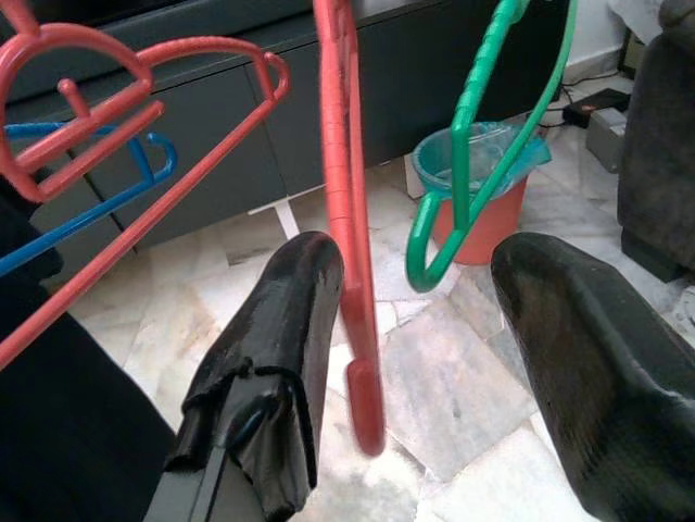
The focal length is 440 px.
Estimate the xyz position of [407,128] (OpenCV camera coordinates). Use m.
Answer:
(0.145, -0.299, 1.048)

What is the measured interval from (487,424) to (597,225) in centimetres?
60.6

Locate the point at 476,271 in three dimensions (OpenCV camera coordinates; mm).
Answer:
(312, 41, 1058)

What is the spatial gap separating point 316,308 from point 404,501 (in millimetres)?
773

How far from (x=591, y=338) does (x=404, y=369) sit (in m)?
0.874

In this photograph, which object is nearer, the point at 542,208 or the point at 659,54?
the point at 659,54

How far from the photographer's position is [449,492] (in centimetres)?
72.4

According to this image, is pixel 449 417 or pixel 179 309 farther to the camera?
pixel 179 309

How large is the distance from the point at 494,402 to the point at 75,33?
0.831 meters

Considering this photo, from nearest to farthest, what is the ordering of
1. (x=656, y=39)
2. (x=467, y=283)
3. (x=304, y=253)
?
(x=304, y=253)
(x=656, y=39)
(x=467, y=283)

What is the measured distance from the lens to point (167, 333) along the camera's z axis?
3.647 feet

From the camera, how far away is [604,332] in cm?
6.2

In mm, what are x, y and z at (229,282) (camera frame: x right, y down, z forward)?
(-321, 76, 1204)

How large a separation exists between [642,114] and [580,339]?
95.7 centimetres

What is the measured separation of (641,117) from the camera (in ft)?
2.707

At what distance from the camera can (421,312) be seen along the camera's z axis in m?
1.002

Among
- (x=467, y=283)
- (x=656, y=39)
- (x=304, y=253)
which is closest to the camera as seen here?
(x=304, y=253)

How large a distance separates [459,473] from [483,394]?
157 millimetres

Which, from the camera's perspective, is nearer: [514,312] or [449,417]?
[514,312]

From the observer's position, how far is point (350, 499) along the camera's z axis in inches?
29.33

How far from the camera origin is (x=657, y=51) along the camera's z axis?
753 millimetres

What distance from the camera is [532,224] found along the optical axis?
1.135 meters

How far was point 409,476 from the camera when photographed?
0.753 meters
